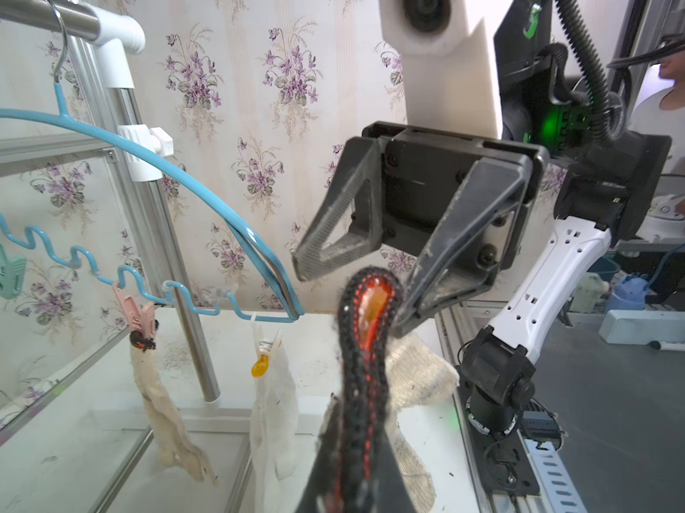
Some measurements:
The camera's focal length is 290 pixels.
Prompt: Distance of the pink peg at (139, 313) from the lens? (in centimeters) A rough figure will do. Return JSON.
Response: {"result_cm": 30}

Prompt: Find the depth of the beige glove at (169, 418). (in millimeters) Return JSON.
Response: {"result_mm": 350}

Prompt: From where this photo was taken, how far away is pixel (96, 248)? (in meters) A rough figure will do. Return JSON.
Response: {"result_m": 0.67}

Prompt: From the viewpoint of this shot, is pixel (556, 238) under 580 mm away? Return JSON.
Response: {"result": true}

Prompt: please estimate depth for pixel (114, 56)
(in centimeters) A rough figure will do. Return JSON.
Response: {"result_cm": 26}

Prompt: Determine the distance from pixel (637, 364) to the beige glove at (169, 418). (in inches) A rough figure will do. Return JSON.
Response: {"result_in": 31}

